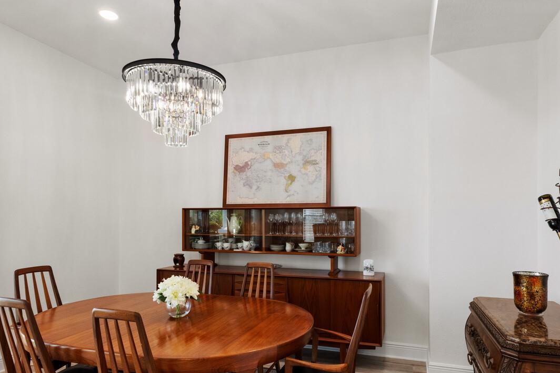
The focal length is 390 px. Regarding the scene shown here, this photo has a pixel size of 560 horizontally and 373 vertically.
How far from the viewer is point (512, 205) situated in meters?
3.04

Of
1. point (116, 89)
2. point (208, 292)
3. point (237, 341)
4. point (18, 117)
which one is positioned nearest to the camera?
point (237, 341)

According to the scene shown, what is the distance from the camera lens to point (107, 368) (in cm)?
163

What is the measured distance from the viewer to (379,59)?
154 inches

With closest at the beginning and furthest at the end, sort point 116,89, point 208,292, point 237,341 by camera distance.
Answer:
point 237,341 → point 208,292 → point 116,89

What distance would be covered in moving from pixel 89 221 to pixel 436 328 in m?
3.72

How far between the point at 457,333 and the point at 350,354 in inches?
71.2

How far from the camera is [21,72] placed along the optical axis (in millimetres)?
3809

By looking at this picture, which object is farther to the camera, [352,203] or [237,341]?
[352,203]

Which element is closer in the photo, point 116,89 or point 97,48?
point 97,48

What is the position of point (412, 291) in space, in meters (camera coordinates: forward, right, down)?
(3.61, 1.25, 0.99)

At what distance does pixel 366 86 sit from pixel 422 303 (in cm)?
216

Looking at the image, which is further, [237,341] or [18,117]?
[18,117]

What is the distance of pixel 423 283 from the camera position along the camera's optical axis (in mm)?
3568

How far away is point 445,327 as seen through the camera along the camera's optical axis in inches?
123

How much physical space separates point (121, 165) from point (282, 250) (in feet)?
7.69

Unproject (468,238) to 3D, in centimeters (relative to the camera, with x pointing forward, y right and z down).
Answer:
(313, 153, 42)

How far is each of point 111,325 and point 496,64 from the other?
3304 mm

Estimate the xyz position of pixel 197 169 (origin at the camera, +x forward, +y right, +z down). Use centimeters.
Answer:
(451, -93, -18)

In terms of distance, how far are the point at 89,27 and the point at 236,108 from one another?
60.7 inches

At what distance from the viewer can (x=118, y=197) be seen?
4.83 m

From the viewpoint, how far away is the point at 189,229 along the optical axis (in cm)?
423

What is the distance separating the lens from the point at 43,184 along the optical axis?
12.8 feet
